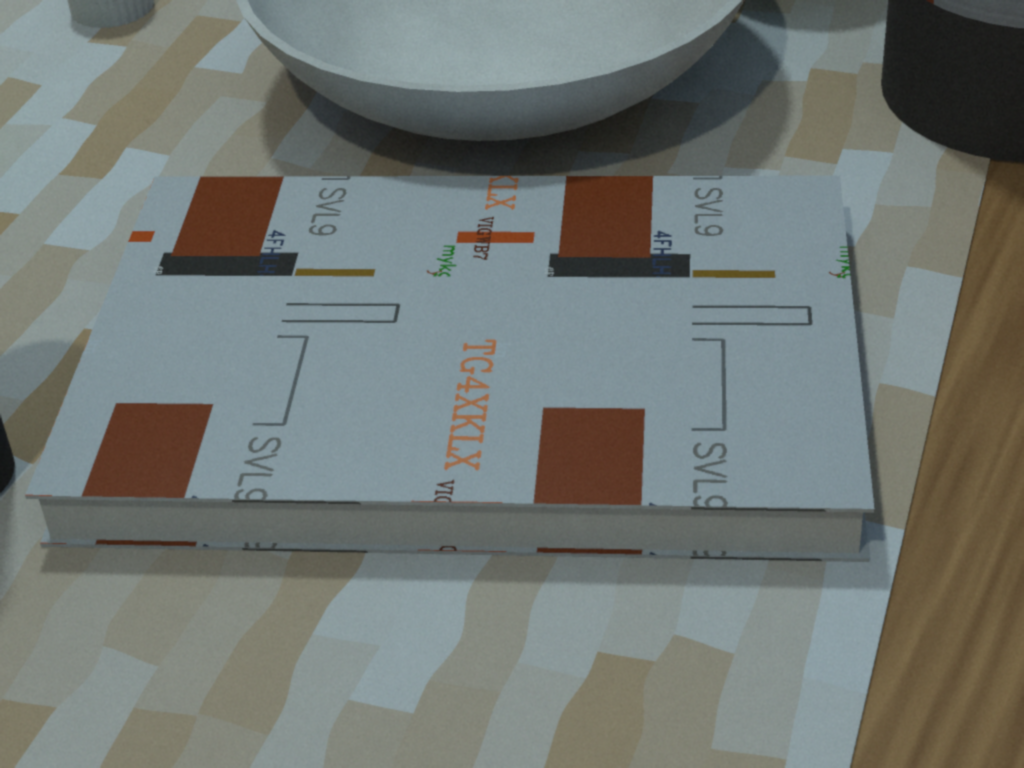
Operator: Give me a length estimate for the book at column 472, row 371.
Robot: about 17.7cm
Operator: please estimate depth for the book at column 472, row 371
Robot: about 40.9cm
